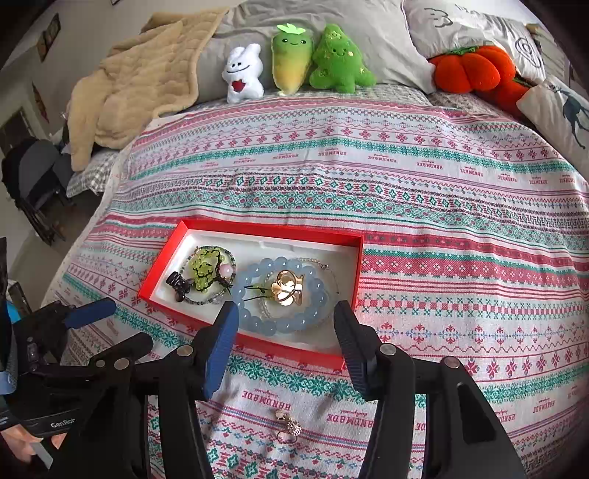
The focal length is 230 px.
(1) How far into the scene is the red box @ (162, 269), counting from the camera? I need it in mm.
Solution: That's 197 mm.
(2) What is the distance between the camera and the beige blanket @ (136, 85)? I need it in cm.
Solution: It's about 57.1 cm away.
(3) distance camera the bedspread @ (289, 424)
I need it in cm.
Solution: Roughly 13.8 cm from the viewpoint.
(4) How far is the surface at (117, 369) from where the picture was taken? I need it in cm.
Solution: 5.6 cm, roughly.
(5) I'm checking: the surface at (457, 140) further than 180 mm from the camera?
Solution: yep
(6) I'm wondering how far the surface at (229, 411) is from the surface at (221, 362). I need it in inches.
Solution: approx 4.4 in
